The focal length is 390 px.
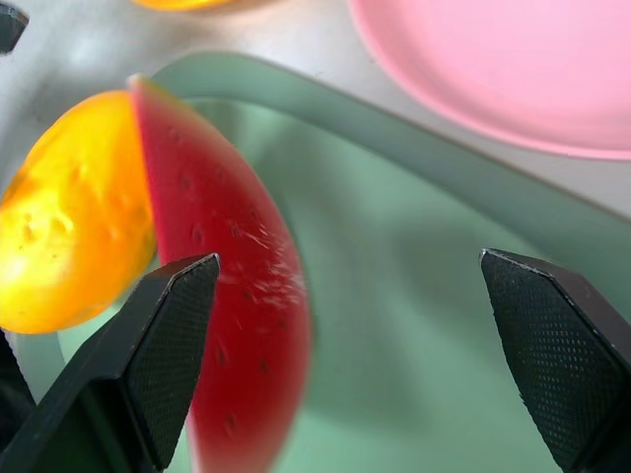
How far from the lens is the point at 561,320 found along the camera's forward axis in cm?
6.8

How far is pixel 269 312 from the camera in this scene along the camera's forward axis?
12.1 centimetres

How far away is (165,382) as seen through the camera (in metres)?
0.068

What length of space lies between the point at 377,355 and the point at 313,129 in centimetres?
9.2

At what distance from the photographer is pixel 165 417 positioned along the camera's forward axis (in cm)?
6.7

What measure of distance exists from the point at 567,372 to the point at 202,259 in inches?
2.95

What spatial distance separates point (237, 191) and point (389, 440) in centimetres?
9.5

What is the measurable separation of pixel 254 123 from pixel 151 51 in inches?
3.64

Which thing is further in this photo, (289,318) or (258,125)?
(258,125)

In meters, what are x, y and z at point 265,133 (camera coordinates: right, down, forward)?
(-0.019, -0.045, 0.171)

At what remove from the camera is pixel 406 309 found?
0.438 ft

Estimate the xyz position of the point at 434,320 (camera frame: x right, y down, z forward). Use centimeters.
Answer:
(4.1, 2.8, 12.8)

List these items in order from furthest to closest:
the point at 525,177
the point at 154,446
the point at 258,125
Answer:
the point at 258,125
the point at 525,177
the point at 154,446

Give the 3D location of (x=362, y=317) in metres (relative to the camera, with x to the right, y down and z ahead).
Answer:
(0.019, 0.029, 0.141)

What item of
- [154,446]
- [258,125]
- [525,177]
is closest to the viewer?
[154,446]

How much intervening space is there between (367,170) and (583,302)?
0.308 feet

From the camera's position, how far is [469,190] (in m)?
0.131

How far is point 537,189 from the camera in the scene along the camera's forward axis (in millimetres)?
122

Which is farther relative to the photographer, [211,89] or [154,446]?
[211,89]

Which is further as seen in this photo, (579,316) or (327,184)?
(327,184)

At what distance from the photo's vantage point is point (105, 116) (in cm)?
14.2

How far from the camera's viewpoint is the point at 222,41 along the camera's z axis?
19.3cm

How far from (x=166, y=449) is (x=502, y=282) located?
0.077 metres
